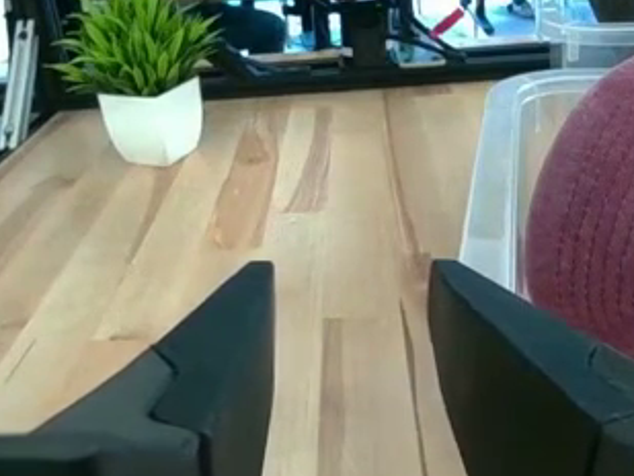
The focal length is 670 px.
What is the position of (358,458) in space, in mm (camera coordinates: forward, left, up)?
(298, -18, -95)

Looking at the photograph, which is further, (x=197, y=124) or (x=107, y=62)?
(x=197, y=124)

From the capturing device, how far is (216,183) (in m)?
0.556

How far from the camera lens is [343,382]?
339 millimetres

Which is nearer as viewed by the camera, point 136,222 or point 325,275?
point 325,275

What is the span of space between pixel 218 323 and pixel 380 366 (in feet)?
0.903

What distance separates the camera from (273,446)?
1.006 feet

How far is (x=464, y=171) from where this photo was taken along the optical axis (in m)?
0.537

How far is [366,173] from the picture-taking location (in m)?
0.549

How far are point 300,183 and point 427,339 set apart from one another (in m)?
0.218

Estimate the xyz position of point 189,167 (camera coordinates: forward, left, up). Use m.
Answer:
(0.591, 0.114, 0.064)

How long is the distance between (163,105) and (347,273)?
0.806ft

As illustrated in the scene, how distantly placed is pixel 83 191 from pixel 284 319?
26.7 centimetres

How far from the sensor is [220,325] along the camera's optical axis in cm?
8.2

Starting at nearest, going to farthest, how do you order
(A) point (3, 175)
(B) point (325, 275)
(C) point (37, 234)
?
(B) point (325, 275) → (C) point (37, 234) → (A) point (3, 175)

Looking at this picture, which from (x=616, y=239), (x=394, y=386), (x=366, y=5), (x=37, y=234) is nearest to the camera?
(x=616, y=239)

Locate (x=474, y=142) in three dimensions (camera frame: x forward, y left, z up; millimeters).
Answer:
(586, -139, 85)

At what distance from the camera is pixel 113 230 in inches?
19.54

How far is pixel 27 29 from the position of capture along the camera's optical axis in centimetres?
71.7

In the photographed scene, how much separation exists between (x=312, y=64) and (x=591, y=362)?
2.507ft

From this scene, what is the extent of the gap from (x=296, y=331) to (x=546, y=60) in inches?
20.28

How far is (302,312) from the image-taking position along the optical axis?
0.392 meters
